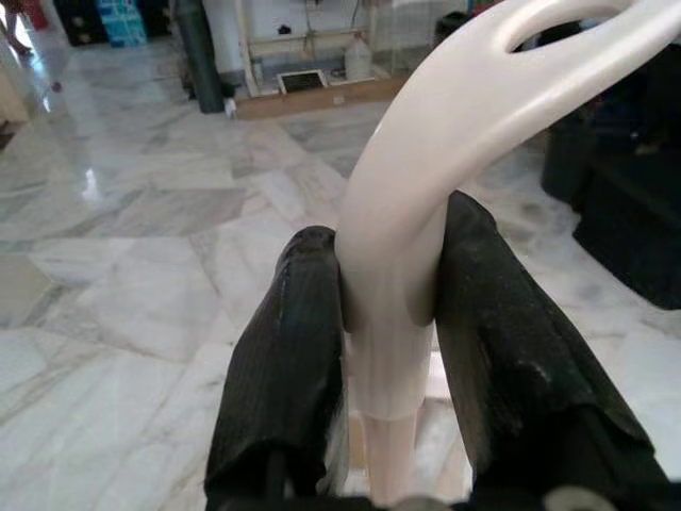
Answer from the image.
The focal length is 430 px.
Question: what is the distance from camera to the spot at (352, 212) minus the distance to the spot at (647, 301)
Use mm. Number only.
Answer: -933

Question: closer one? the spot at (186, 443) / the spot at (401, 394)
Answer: spot at (401, 394)

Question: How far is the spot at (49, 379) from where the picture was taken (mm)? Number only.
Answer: 932

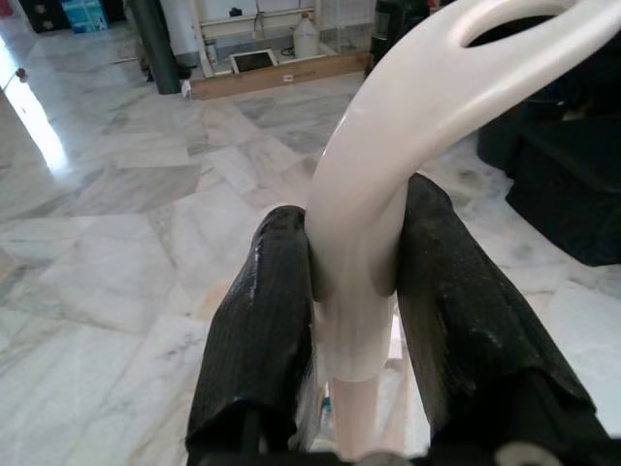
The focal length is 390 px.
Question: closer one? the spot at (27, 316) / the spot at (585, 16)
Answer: spot at (585, 16)

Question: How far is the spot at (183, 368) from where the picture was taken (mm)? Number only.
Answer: 845

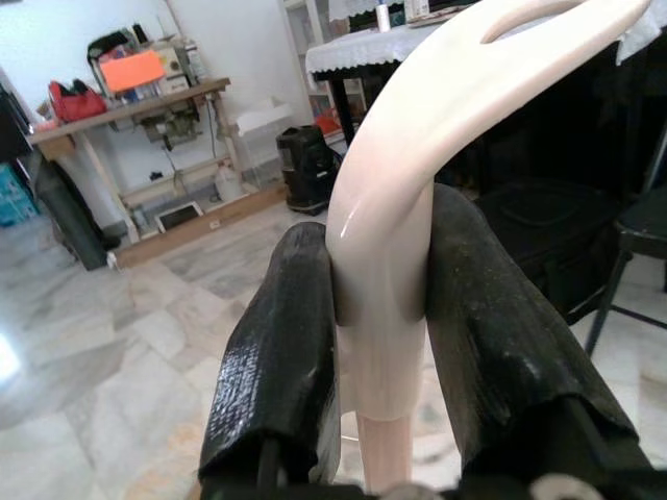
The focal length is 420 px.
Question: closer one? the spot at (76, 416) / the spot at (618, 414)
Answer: spot at (618, 414)

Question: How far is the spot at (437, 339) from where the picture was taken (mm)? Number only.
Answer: 73

